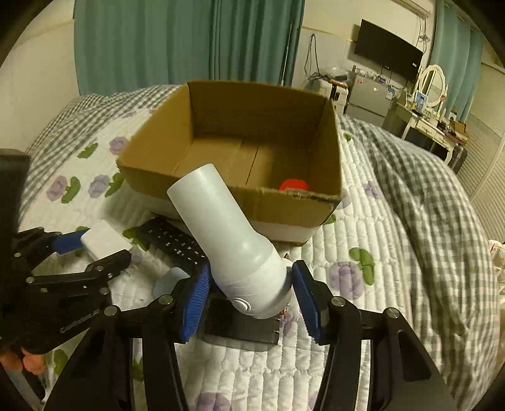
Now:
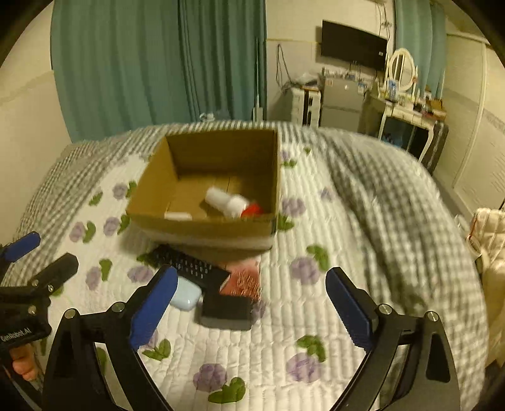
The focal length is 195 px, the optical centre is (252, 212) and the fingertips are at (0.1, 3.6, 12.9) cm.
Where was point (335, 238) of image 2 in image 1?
[383, 244]
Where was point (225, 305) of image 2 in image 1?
[238, 314]
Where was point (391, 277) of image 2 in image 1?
[435, 299]
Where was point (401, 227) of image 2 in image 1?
[448, 244]
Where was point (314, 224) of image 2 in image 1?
[359, 222]
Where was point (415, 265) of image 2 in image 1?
[459, 289]
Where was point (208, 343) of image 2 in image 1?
[208, 364]
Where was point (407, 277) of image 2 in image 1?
[453, 302]
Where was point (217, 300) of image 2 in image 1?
[226, 306]
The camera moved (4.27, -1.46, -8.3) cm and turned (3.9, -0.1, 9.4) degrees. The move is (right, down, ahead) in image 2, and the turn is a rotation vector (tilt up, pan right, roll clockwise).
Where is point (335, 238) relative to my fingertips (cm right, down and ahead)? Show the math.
Same point in image 1: (383, 244)
Lens distortion: too large to triangulate
Depth by eye ≈ 29.2 cm
Right of the camera ≈ 13.4 cm
Down from the camera ≈ 4.2 cm
Offset = (right, down, depth) - fingertips = (13.4, 4.2, 29.2) - (0.1, 3.6, 12.9) = (13.3, 0.6, 16.3) cm
Between the fingers? no
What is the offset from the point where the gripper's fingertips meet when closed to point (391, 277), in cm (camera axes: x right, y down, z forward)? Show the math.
Same point in image 1: (435, 299)
Lens distortion: too large to triangulate
Depth by eye ≈ 21.5 cm
Right of the camera ≈ 19.8 cm
Down from the camera ≈ 9.3 cm
Offset = (right, down, depth) - fingertips = (19.8, 9.3, 21.5) - (0.1, 3.6, 12.9) = (19.7, 5.7, 8.6) cm
Between the fingers? no
